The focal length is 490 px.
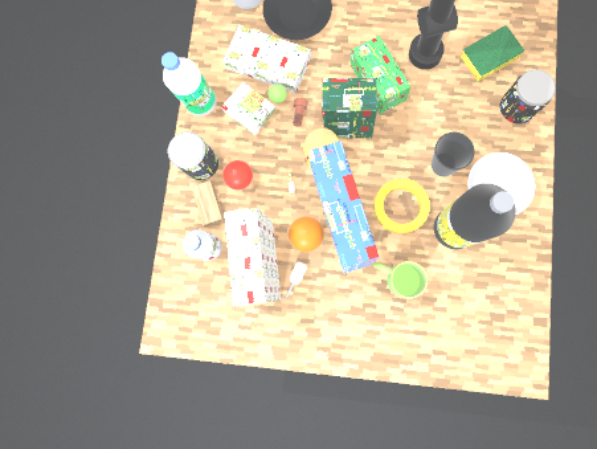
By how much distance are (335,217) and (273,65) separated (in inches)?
17.99

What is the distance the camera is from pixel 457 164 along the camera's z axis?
984mm

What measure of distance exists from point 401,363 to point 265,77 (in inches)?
25.76

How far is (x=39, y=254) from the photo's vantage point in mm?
2042

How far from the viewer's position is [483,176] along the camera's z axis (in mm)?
989

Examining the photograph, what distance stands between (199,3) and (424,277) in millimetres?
788

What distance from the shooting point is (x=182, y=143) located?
0.949 m

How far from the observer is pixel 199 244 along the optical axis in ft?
3.003

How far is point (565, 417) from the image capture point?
1771mm

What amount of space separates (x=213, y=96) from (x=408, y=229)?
501mm

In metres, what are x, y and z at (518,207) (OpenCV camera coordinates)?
(0.442, -0.035, 0.950)

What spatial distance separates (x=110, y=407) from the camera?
1936mm

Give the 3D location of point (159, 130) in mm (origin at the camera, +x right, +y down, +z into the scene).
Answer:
(-579, -397, 2065)

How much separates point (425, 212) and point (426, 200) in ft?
0.081

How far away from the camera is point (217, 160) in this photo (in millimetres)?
1039

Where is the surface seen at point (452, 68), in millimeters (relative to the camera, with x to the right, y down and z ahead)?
(337, -342, 1031)

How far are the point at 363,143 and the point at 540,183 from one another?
37.9 centimetres

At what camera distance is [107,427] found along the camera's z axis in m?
1.927
